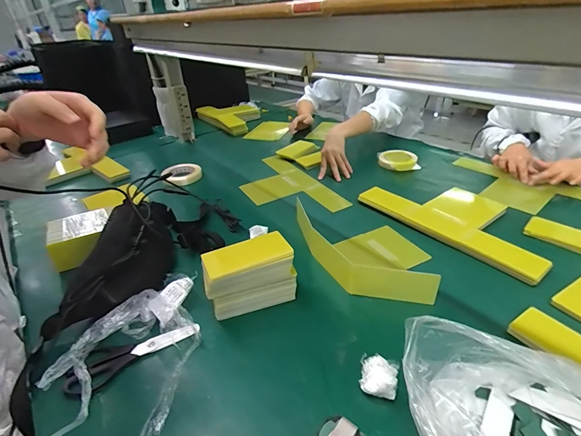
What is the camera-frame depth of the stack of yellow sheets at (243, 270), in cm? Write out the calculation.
Opposite edges: (203, 283), (294, 257)
True span across the line of sight ≈ 16.6 cm
Span in pixels = √((294 - 203)² + (283 - 257)²) = 95 px
Focal length ≈ 330 px
Distance from the camera = focal length × true span / span in pixels = 330 × 16.6 / 95 = 57.7 cm
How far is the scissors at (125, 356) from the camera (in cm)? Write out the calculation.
Opposite edges: (68, 397), (196, 324)
True span across the line of sight ≈ 23.1 cm
Span in pixels = √((196 - 68)² + (397 - 324)²) = 147 px
Distance from the camera = focal length × true span / span in pixels = 330 × 23.1 / 147 = 51.9 cm
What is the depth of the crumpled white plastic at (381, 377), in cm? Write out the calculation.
Opposite edges: (377, 353), (378, 397)
True span across the line of sight ≈ 6.0 cm
Span in pixels = √((378 - 377)² + (397 - 353)²) = 44 px
Distance from the camera = focal length × true span / span in pixels = 330 × 6.0 / 44 = 45.0 cm
